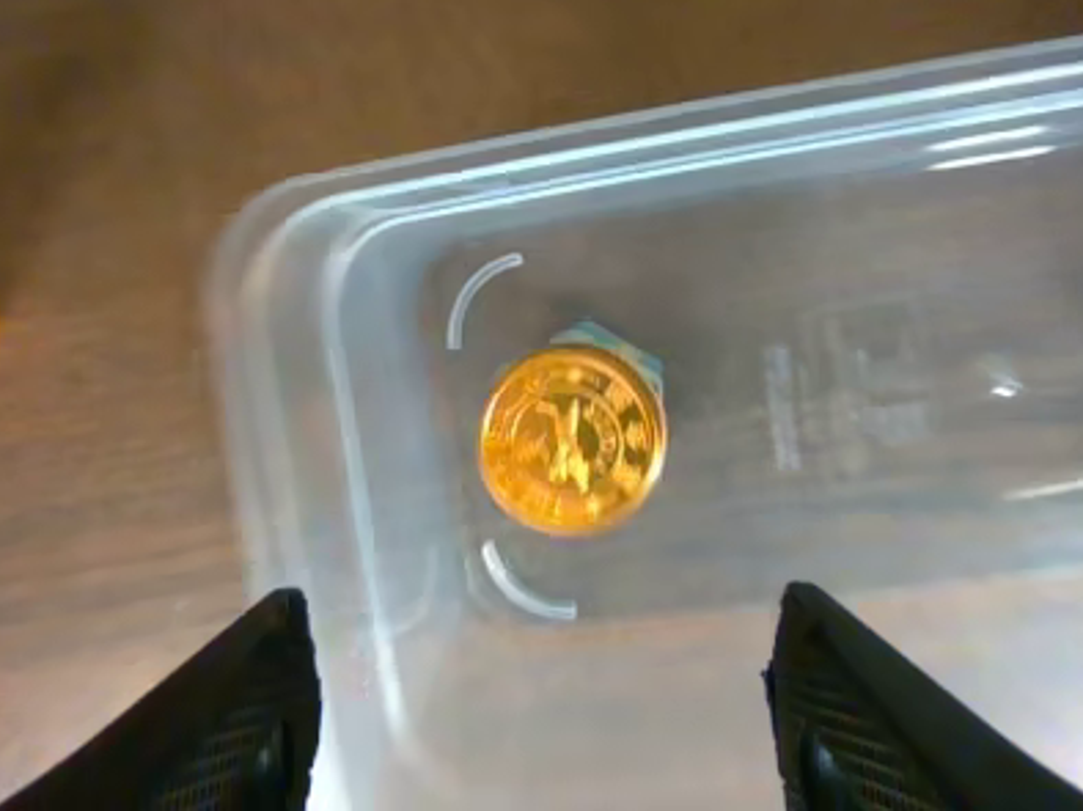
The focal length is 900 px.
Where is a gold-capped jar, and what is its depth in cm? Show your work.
Pixel: (570, 438)
Edges: (494, 386), (655, 482)
Apparent size = √((655 - 494)² + (482 - 386)²) = 187 px
Real size ≈ 3.9 cm
Distance = focal length · real size / apparent size = 900 · 3.9 / 187 = 18.8 cm
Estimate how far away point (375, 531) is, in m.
0.254
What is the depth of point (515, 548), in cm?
25.0
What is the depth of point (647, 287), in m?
0.242
